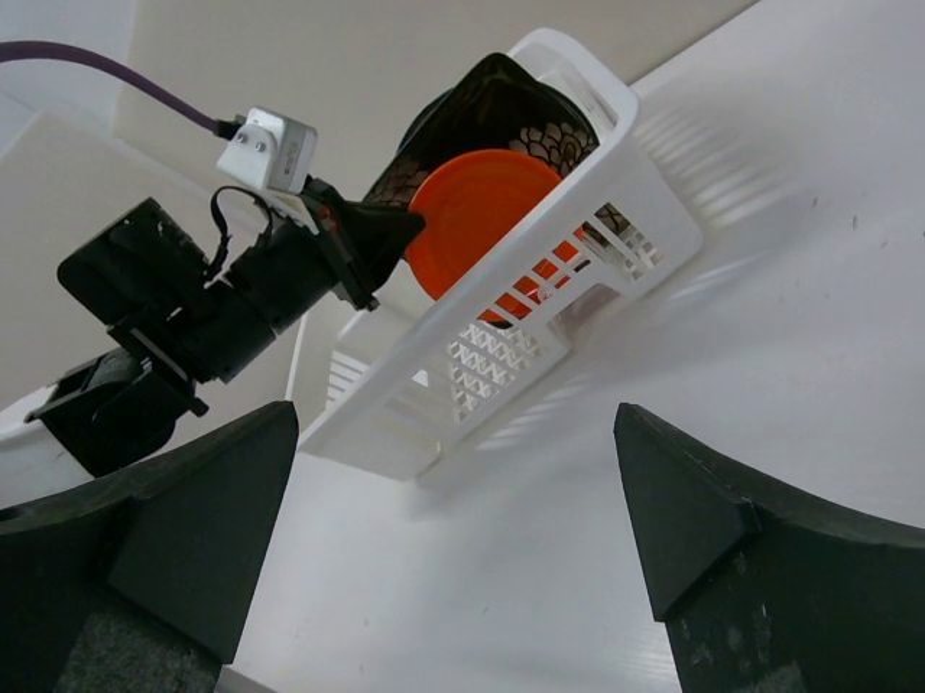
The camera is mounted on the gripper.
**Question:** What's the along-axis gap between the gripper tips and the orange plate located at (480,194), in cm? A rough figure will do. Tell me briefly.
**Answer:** About 30 cm.

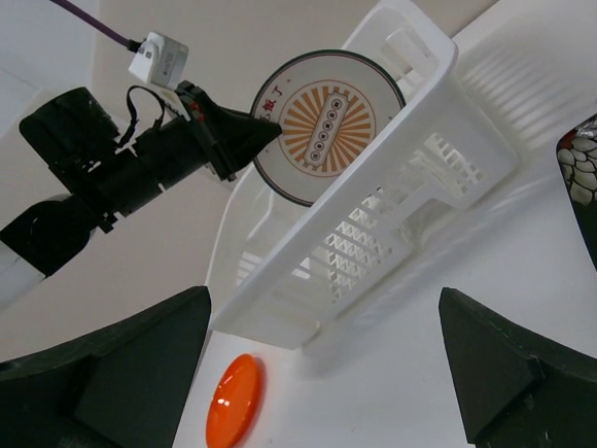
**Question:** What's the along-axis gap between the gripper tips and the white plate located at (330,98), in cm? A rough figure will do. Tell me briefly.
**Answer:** About 36 cm.

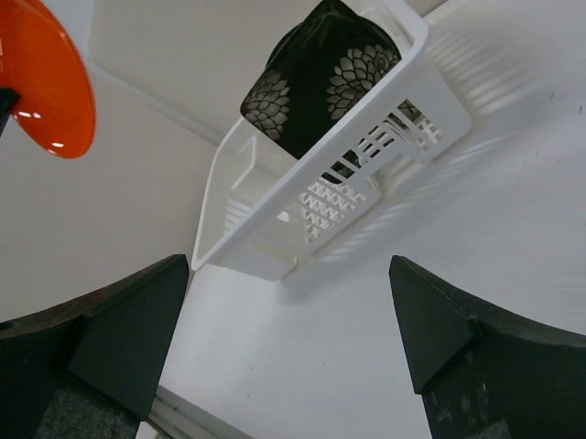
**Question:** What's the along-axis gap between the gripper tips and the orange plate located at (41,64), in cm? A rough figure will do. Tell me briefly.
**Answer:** About 23 cm.

